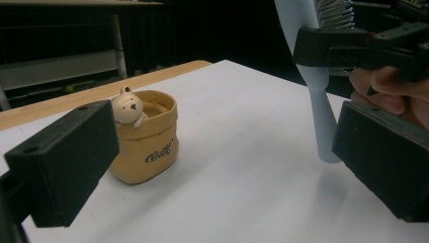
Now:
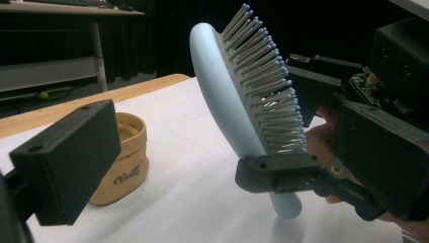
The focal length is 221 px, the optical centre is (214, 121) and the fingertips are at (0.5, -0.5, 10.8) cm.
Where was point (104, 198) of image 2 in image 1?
[136, 177]
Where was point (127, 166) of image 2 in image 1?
[159, 144]
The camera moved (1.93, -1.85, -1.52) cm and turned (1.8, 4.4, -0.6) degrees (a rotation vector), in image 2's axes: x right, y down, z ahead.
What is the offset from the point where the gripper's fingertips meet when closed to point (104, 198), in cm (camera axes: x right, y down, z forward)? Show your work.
Match in image 1: (136, 177)
Lens distortion: small
Corrected for the turn = (136, 177) rotated by (-1.8, -4.4, 0.6) degrees = (115, 185)
Parallax in y = 185 − 198 = -13 px
Pixels from centre = 185 − 121 = 64 px
Depth = (focal length × move down − pixels from centre × move ahead) ÷ parallax = (221 × (-1.85) − 64 × (-1.52)) ÷ (-13) = (-408.85 − (-97.28)) ÷ (-13) = -311.57 ÷ (-13) = 24.0 cm
Right of the camera ≈ -12.1 cm
Down from the camera ≈ 8.5 cm
From the fingertips = (right, down, depth) − fingertips = (-12.1, 8.5, 24.0) − (0.5, -0.5, 10.8) = (-12.6, 9.0, 13.2) cm
Between the fingers? no
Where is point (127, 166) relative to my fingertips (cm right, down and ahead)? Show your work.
Match in image 1: (159, 144)
Lens distortion: small
Corrected for the turn = (159, 144) rotated by (-1.8, -4.4, 0.6) degrees = (140, 151)
Parallax in y = 151 − 166 = -15 px
Pixels from centre = 151 − 121 = 30 px
Depth = (focal length × move down − pixels from centre × move ahead) ÷ parallax = (221 × (-1.85) − 30 × (-1.52)) ÷ (-15) = (-408.85 − (-45.6)) ÷ (-15) = -363.25 ÷ (-15) = 24.2 cm
Right of the camera = (x − centre x) × depth ÷ focal length = (127 − 214) × 24.2 ÷ 221 = -9.5 cm
Down from the camera = (y − centre y) × depth ÷ focal length = (166 − 121) × 24.2 ÷ 221 = 4.9 cm
From the fingertips = (right, down, depth) − fingertips = (-9.5, 4.9, 24.2) − (0.5, -0.5, 10.8) = (-10.0, 5.4, 13.4) cm
Between the fingers? no
